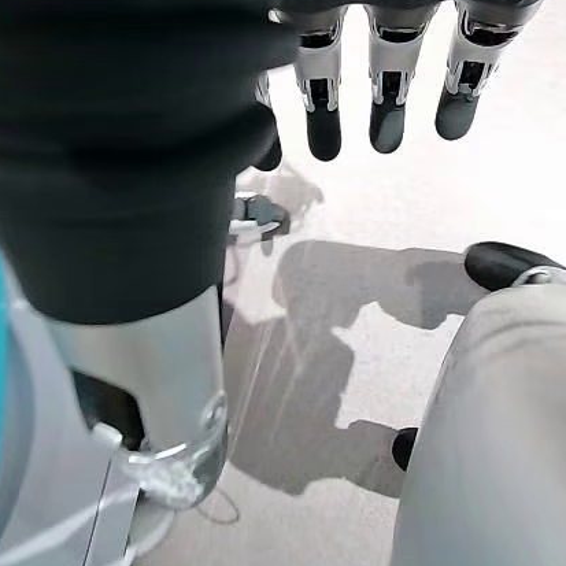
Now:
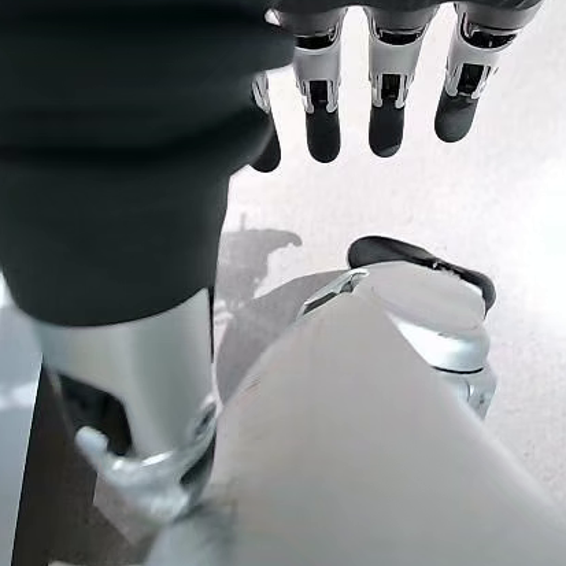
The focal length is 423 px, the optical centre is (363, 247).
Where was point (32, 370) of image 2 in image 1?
hidden
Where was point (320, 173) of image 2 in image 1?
[441, 146]
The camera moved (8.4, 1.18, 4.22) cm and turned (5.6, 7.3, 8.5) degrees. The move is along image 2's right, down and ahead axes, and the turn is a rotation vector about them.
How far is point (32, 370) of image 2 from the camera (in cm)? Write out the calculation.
Match in image 1: hidden, so can't triangulate
Depth ~ 51.8 cm
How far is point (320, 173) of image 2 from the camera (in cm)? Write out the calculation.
Match in image 1: (441, 146)
Lens distortion: small
Corrected for the turn = (441, 146) rotated by (-5.6, -7.3, -8.5) degrees = (373, 184)
Parallax in x = 373 - 320 = 53 px
Pixels from centre = 373 - 363 = 10 px
Depth = (focal length * move right - pixels from centre * move ahead) / parallax = (423 * 8.4 - 10 * 4.22) / 53 = (3553.2 - 42.2) / 53 = 3511 / 53 = 66.2 cm
